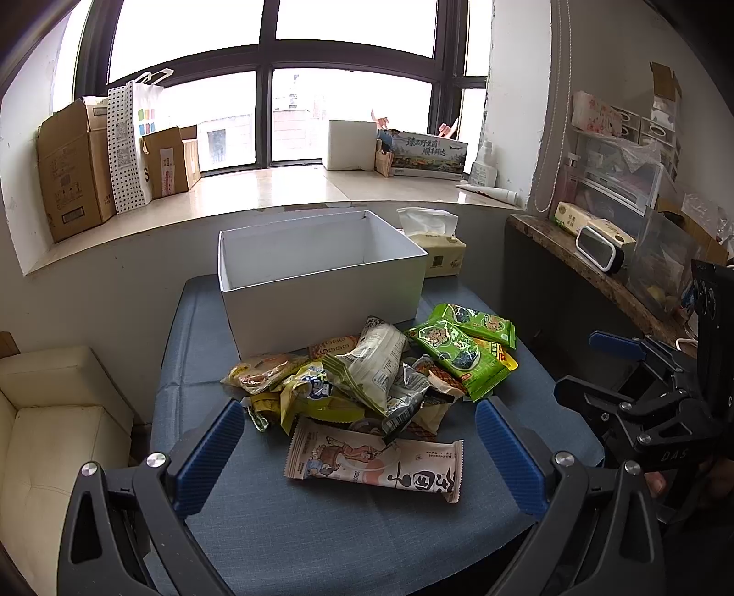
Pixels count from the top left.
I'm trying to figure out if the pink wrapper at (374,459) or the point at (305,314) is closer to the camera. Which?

the pink wrapper at (374,459)

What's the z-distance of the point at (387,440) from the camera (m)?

0.254 metres

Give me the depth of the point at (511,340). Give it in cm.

40.6 centimetres

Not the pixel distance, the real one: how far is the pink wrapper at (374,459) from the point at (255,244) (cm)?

40.6 centimetres

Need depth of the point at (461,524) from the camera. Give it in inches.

8.6 inches

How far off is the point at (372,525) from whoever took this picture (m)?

0.221 metres

